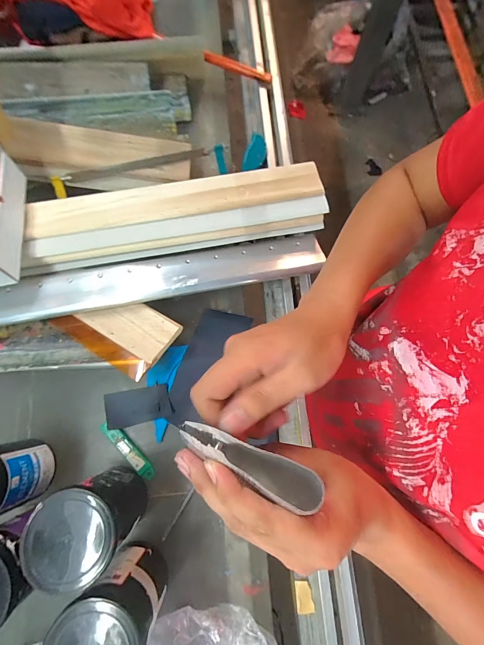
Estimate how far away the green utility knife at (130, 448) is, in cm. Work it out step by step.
Edges: (105, 423), (152, 478)
Real span across the line of sight ≈ 12.8 cm
Span in pixels = √((152 - 105)² + (478 - 423)²) = 72 px
Focal length ≈ 300 px
Distance = focal length × real span / span in pixels = 300 × 12.8 / 72 = 53.3 cm
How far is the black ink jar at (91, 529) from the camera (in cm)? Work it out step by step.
Edges: (124, 465), (37, 590)
Real span across the line of sight ≈ 21.7 cm
Span in pixels = √((124 - 37)² + (590 - 465)²) = 152 px
Distance = focal length × real span / span in pixels = 300 × 21.7 / 152 = 42.8 cm
